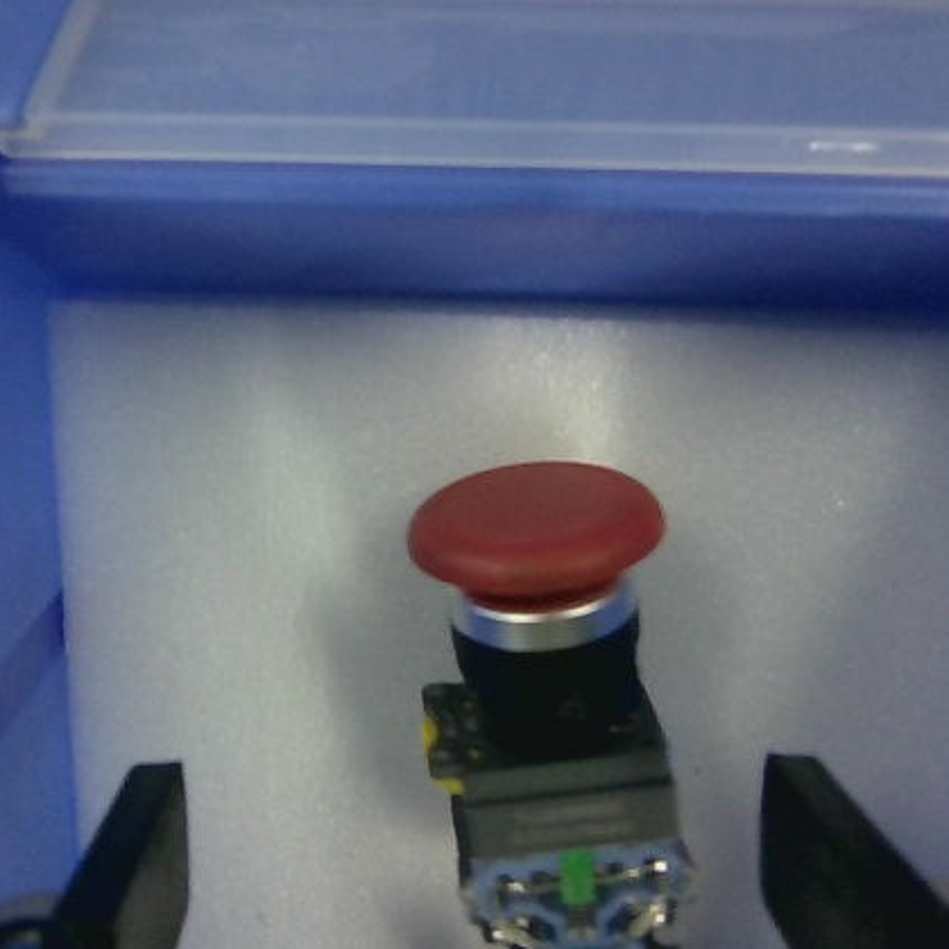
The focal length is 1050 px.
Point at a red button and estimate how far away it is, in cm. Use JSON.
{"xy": [531, 537], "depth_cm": 15.8}
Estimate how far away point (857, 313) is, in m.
0.17
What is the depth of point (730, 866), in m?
0.20
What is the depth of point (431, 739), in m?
0.17
